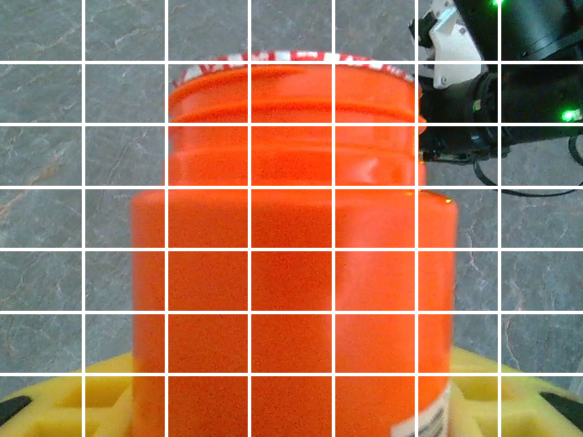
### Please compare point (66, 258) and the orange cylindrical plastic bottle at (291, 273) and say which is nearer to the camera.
the orange cylindrical plastic bottle at (291, 273)

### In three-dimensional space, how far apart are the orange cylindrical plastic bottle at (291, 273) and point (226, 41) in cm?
41.8 cm

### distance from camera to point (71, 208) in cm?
28.3 cm

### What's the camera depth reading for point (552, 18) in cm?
19.2 cm

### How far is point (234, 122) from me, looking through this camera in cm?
5.2 cm

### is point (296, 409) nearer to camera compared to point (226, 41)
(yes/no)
yes

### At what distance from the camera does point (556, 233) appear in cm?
42.0 cm

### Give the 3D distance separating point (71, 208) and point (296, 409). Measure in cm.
29.4 cm

